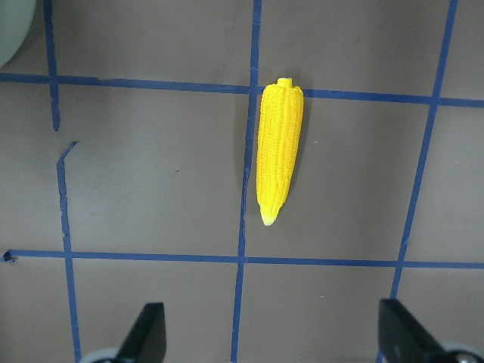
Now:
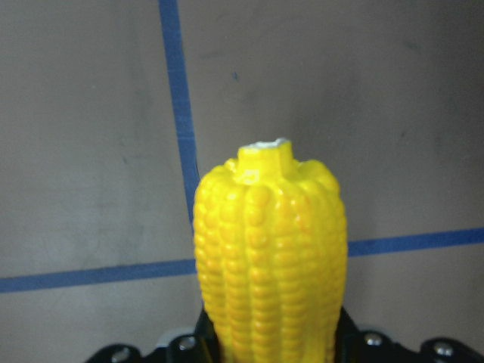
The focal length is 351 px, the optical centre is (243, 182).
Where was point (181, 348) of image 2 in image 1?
on the gripper
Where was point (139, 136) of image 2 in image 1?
[234, 18]
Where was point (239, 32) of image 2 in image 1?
out of view
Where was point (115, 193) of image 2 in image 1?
[217, 46]
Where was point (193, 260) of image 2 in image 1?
[247, 87]
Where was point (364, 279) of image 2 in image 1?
[327, 111]
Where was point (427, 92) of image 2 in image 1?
[371, 21]
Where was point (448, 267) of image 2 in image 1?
[368, 112]
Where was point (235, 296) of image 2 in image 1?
moved
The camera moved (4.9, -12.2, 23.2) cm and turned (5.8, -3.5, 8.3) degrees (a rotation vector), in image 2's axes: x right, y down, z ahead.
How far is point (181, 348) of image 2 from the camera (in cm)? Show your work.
Match in image 1: it moves with the camera, so can't triangulate
Depth ~ 11.0 cm
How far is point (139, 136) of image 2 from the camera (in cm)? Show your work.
Match in image 1: (234, 18)
Lens distortion: small
Corrected for the turn = (234, 18) rotated by (-5.8, 3.5, -8.3) degrees = (235, 61)
Parallax in x = 235 - 139 = 96 px
Pixels from centre = 235 - 243 = -8 px
Depth = (focal length * move right - pixels from centre * move ahead) / parallax = (351 * 4.9 - (-8) * 23.2) / 96 = (1719.9 - (-185.6)) / 96 = 1905.5 / 96 = 19.8 cm
